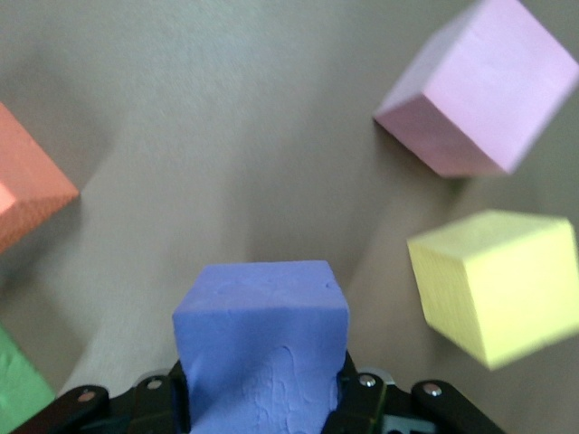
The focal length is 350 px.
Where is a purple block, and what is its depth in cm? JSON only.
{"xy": [262, 327], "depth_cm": 11.8}
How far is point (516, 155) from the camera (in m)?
0.163
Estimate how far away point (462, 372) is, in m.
0.246
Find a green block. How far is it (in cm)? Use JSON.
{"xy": [24, 392], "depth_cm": 19.2}
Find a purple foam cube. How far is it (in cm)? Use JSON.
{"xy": [491, 77], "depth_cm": 15.7}
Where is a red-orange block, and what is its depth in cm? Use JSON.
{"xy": [34, 189], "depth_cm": 15.9}
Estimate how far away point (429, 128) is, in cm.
17.9
